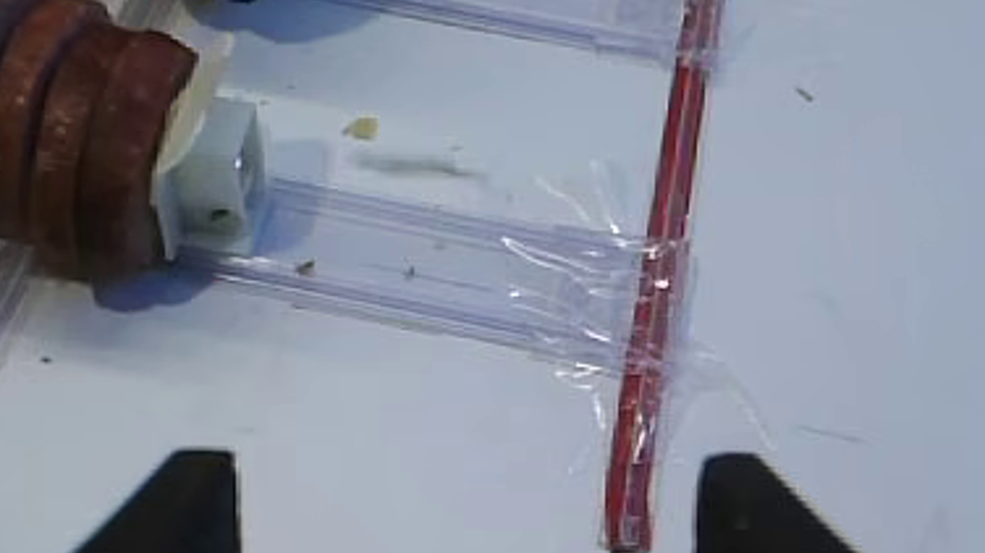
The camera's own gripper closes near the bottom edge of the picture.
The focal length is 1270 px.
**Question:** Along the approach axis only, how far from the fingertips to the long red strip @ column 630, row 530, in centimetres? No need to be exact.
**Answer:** 15 cm in the pointing direction.

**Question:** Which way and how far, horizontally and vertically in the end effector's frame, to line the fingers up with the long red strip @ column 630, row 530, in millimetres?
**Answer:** Shift 38 mm to the right and 109 mm down.

